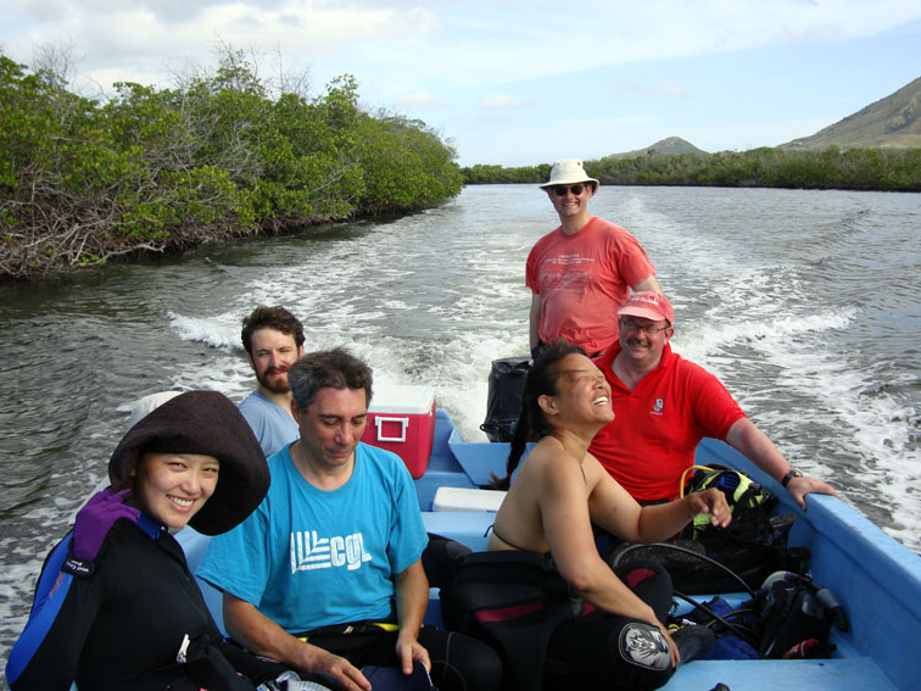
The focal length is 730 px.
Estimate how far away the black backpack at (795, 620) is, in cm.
239.1
